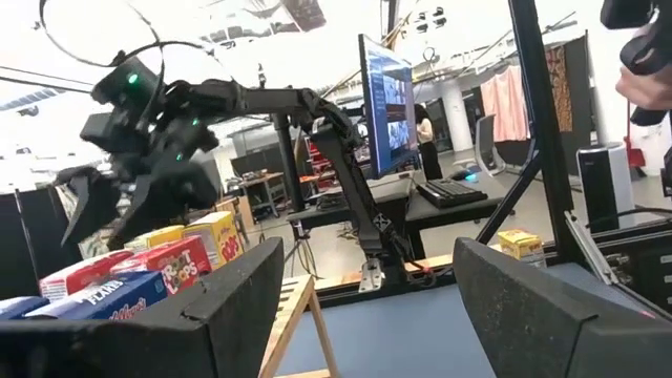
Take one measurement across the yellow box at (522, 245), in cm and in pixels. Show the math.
Actual size ≈ 7.7 cm
Edges: (497, 237), (543, 253)
Size in pixels = √((543 − 497)² + (253 − 237)²) = 49 px
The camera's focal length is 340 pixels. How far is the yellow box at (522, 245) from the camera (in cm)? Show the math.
Depth = focal length × actual size / size in pixels = 340 × 7.7 / 49 = 53.4 cm
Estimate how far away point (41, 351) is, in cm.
3.6
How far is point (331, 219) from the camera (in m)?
1.21
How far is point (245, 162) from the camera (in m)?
5.73
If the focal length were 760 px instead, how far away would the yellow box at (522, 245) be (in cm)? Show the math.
Depth = focal length × actual size / size in pixels = 760 × 7.7 / 49 = 119.4 cm
